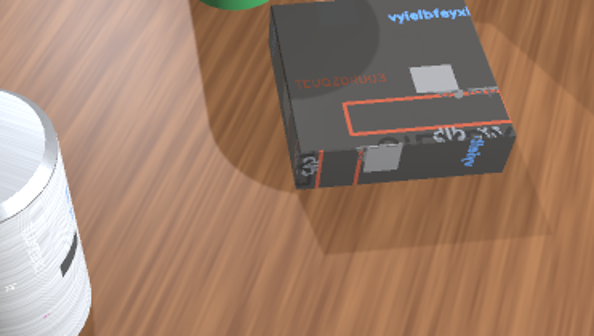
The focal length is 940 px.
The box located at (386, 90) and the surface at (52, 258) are 7.8 inches apart.
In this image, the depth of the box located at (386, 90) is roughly 18.8 inches.
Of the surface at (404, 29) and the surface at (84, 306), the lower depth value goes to the surface at (84, 306).
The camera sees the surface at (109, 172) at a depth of 18.8 inches.
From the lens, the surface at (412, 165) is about 18.7 inches away.
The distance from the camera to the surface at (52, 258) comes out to 14.1 inches.
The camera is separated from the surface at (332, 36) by 19.6 inches.
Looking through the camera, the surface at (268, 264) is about 17.8 inches away.
